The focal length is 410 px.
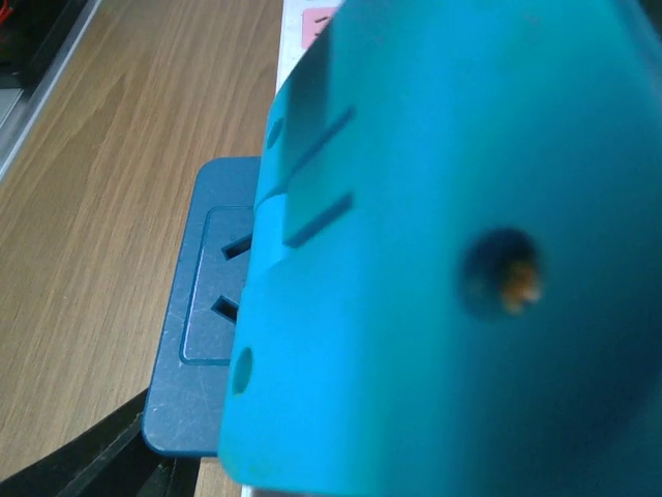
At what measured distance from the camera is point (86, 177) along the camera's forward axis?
0.684 feet

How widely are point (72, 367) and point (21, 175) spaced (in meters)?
0.118

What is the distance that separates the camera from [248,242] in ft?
0.255

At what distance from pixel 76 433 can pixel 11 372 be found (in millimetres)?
41

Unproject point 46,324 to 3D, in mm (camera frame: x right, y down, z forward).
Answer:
(-122, 32, 170)

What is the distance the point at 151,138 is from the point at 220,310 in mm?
181

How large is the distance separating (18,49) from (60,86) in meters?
0.043

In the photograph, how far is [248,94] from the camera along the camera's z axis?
23.0cm

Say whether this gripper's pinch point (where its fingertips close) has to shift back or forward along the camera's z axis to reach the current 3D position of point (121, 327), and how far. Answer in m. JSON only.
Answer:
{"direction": "forward", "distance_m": 0.071}

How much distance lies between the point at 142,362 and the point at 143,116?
142 millimetres

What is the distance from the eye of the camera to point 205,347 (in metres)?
0.069

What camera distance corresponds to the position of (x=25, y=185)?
0.686ft

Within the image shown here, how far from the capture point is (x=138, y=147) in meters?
0.217

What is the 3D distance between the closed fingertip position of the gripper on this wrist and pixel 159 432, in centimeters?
4.2

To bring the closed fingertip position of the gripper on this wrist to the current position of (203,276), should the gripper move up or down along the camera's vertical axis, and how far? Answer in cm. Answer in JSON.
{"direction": "up", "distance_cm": 2.8}

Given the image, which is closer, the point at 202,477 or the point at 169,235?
the point at 202,477

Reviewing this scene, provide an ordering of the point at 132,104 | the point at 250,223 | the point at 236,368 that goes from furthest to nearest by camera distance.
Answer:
1. the point at 132,104
2. the point at 250,223
3. the point at 236,368

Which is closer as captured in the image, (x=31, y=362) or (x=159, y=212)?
(x=31, y=362)

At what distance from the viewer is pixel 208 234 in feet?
0.264

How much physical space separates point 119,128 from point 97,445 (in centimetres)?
20.8

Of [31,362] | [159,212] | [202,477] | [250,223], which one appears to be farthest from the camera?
[159,212]

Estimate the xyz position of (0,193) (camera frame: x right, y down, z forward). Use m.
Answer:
(-0.173, -0.030, 0.208)

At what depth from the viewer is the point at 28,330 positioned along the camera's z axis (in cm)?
16.9

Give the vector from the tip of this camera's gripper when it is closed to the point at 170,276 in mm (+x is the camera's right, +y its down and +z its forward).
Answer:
(-72, -21, 81)

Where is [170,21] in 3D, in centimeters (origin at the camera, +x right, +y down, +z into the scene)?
(-11.0, -15.5, 27.2)

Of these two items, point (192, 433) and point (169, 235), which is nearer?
point (192, 433)

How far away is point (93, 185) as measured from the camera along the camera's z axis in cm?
20.6
